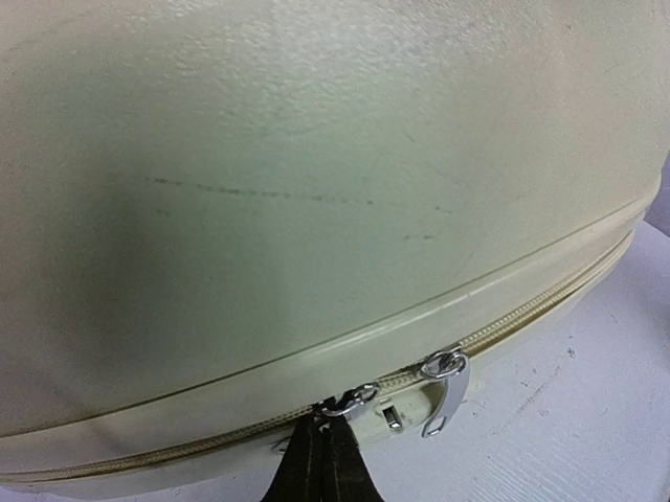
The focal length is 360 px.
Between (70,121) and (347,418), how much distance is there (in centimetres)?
9.4

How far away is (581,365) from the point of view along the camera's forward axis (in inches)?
7.76

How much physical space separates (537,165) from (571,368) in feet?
0.690

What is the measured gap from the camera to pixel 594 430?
0.539 ft

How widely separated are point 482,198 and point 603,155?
0.046 meters

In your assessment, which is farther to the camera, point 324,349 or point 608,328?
point 608,328

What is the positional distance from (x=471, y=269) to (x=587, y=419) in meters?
0.202

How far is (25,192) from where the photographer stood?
1.31 inches

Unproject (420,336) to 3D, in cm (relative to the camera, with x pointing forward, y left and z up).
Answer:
(7.7, -2.1, -2.0)

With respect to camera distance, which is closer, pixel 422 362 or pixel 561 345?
pixel 422 362

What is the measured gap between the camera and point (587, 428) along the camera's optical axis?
166 mm

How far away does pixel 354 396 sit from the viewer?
3.39 inches

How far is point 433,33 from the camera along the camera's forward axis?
0.041m

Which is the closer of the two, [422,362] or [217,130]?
[217,130]

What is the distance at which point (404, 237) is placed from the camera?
5.9cm

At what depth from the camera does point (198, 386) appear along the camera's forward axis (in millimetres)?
63

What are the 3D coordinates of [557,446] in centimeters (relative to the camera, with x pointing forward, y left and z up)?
(16.3, -14.1, -12.3)
